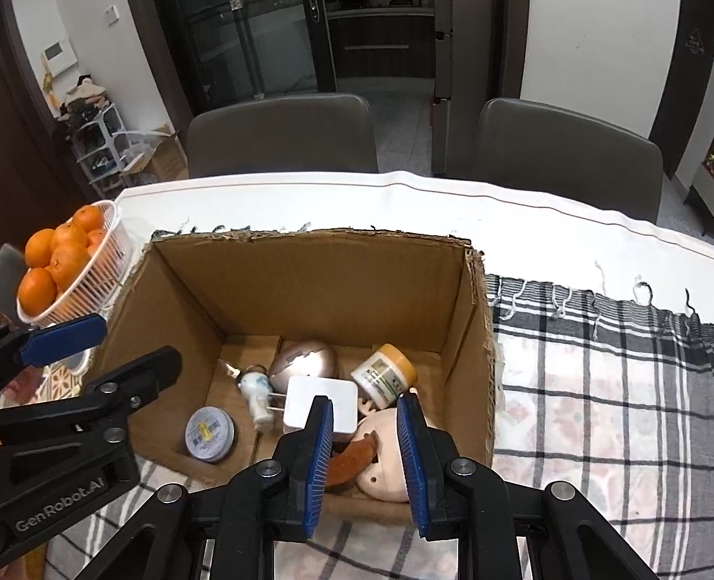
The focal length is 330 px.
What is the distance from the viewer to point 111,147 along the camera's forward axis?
1.250m

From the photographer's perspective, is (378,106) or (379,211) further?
(378,106)

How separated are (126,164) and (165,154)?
23.1 cm

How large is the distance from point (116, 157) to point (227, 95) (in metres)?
0.660

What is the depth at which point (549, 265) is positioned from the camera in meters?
0.354

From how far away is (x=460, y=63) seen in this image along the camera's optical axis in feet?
3.667

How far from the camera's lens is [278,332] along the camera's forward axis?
30.7 cm

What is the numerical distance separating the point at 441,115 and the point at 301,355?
1.482 meters

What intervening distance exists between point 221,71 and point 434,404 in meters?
1.637

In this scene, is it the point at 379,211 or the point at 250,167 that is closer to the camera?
the point at 379,211

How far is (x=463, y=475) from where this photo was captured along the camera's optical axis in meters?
0.071

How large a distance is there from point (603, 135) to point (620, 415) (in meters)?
0.445

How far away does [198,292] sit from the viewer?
10.51 inches

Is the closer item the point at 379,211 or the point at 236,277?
the point at 236,277

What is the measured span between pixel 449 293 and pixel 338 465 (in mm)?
143

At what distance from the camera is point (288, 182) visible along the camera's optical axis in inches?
19.97

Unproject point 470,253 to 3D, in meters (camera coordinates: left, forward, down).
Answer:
(-0.063, 0.178, -0.021)

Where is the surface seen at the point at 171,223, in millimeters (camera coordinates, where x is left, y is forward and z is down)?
(310, 491, -117)

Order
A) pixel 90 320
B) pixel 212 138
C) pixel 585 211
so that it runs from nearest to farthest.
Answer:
pixel 90 320 < pixel 585 211 < pixel 212 138

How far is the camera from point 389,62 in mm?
2564

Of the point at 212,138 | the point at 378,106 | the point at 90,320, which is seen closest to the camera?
the point at 90,320

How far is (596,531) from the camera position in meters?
0.044

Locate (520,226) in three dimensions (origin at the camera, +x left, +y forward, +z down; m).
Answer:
(-0.215, 0.398, -0.087)
